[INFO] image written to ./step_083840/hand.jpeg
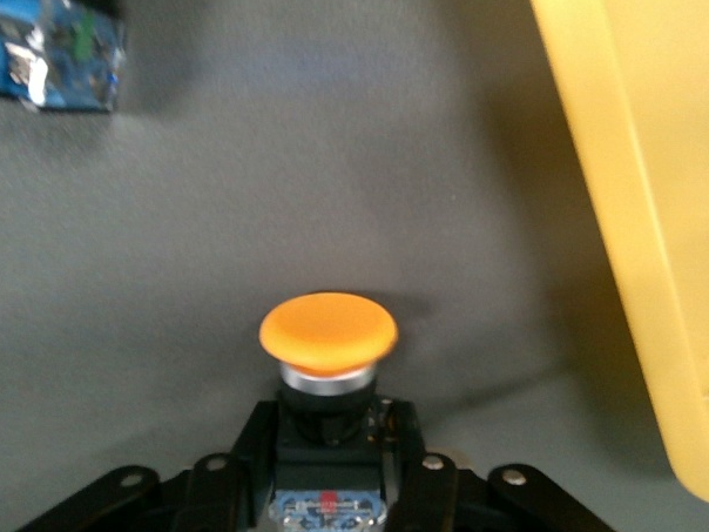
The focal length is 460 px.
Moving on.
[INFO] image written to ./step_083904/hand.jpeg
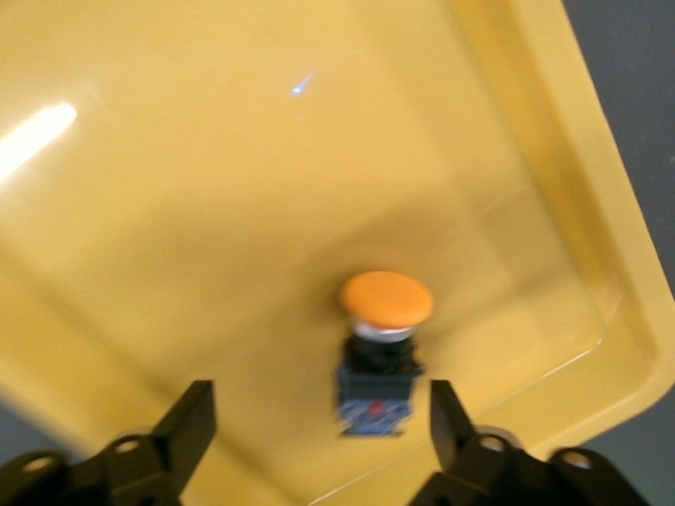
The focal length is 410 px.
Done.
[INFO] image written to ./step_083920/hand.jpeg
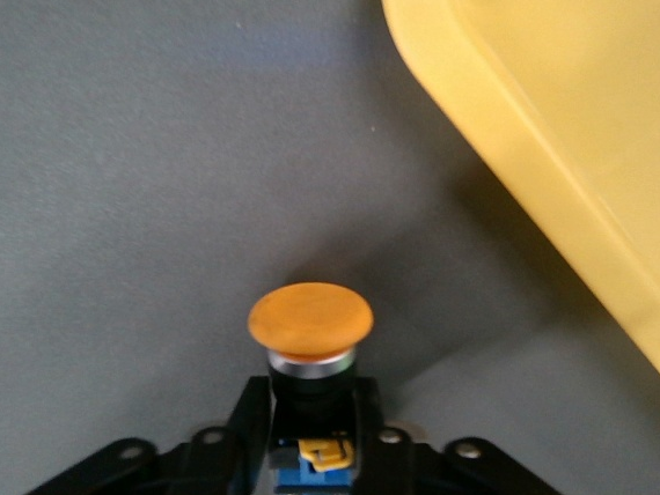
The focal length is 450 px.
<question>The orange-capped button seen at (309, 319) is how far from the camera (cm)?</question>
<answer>Close to 13.5 cm.</answer>
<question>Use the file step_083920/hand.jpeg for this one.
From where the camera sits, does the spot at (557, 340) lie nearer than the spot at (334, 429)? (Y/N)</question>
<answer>N.</answer>
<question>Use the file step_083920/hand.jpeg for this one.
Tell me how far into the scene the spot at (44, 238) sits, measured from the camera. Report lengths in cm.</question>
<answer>Looks like 14.7 cm.</answer>
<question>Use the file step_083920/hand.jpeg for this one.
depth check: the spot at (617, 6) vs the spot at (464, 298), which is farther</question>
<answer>The spot at (464, 298) lies farther out.</answer>
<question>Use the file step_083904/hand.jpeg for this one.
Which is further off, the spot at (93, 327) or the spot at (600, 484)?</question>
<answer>The spot at (93, 327), it's more distant.</answer>
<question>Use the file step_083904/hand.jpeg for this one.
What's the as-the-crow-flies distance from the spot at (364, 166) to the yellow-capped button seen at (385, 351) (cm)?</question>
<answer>Roughly 8.1 cm.</answer>
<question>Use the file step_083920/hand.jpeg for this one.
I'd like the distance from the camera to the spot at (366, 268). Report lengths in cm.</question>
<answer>Around 15.6 cm.</answer>
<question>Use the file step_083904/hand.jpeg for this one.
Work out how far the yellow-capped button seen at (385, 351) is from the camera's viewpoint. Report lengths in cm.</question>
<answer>Looks like 17.7 cm.</answer>
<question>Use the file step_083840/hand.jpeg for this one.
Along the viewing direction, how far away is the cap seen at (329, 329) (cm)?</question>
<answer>It's roughly 13.2 cm from the lens.</answer>
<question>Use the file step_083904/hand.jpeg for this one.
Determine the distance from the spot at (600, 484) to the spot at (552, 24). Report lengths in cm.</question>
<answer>About 14.0 cm apart.</answer>
